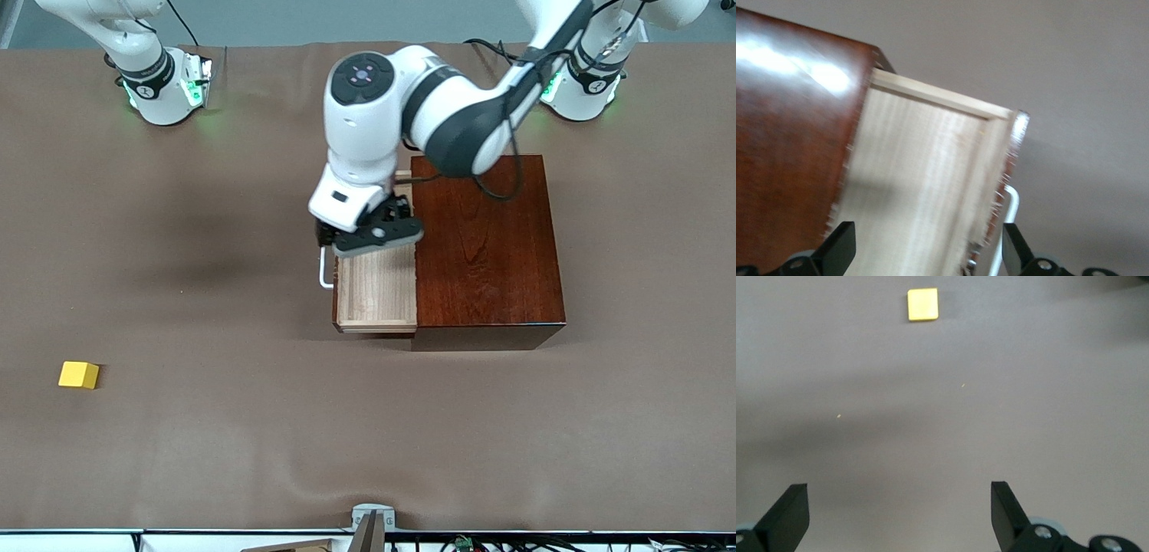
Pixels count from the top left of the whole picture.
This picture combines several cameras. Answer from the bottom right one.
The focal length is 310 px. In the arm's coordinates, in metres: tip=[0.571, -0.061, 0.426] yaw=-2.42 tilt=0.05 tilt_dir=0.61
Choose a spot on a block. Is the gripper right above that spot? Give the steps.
Block: at (922, 304)
Where the gripper would land: (922, 381)
Gap right in the image ≈ 0.003 m
Gap up in the image ≈ 0.136 m
Image right, in the arm's axes = (cos(yaw), sin(yaw)) = (cos(-2.42), sin(-2.42)) = (-0.751, -0.661)
Image up, in the arm's axes = (-sin(yaw), cos(yaw)) = (0.661, -0.751)
Move = gap right × image right + gap up × image up = 0.003 × (-0.751, -0.661) + 0.136 × (0.661, -0.751) = (0.088, -0.104) m
Target = tip + move = (0.571, -0.061) + (0.088, -0.104) = (0.659, -0.165) m
Distance to move = √(0.088² + (-0.104)²) = 0.136 m
Lined up (within 0.02 m)? 0.136 ≥ 0.02, so no
